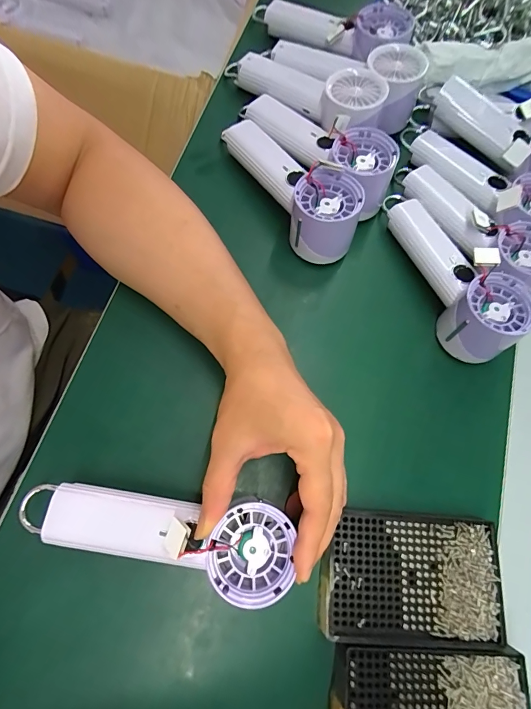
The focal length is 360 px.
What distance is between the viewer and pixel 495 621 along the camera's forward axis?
277mm

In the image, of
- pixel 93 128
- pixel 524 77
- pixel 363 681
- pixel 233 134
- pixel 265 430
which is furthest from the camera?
pixel 524 77

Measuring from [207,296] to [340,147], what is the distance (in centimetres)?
20.7

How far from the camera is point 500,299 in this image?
0.33 m

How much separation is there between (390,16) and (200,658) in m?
0.64

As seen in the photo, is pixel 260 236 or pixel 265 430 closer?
pixel 265 430

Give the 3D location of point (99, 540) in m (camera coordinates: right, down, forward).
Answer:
(-0.114, 0.128, 0.252)

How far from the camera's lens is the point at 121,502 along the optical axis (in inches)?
10.27

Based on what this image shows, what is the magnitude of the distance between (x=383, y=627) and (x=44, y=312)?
48.8cm

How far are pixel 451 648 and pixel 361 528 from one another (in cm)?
10.0

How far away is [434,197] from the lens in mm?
386

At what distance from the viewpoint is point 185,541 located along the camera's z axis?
233mm

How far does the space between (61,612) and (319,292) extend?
0.36 metres

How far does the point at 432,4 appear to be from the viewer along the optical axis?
0.44 meters

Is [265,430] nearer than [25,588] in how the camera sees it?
Yes

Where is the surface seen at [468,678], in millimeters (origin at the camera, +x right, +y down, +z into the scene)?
(148, 237, 267)

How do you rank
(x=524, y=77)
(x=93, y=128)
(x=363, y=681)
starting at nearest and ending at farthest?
(x=363, y=681) → (x=93, y=128) → (x=524, y=77)

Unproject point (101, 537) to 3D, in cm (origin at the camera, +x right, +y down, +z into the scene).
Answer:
(-11.3, 12.7, 25.2)

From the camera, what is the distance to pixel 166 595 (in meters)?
0.28

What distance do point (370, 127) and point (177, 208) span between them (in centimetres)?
20.6

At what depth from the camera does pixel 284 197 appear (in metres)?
0.36

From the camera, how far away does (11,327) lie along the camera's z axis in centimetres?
37.1

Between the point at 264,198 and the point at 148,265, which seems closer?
the point at 148,265
